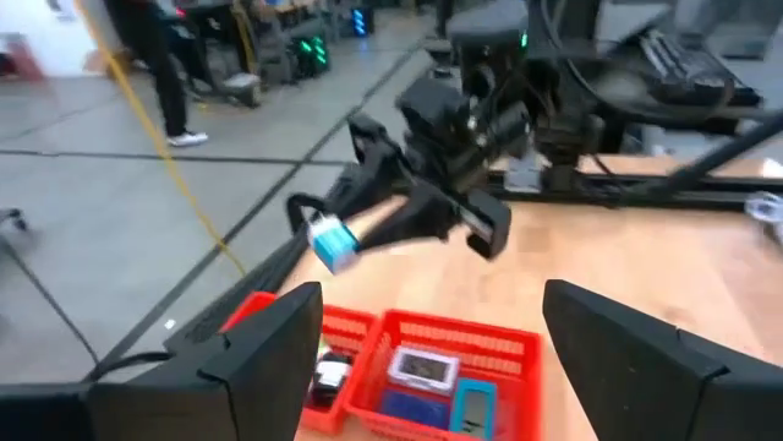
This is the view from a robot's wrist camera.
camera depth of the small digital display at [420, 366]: 39.0 centimeters.
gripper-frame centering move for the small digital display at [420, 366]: Right by 1.4 centimeters, down by 20.9 centimeters.
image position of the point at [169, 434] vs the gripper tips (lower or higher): Lower.
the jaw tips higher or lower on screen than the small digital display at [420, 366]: Higher.
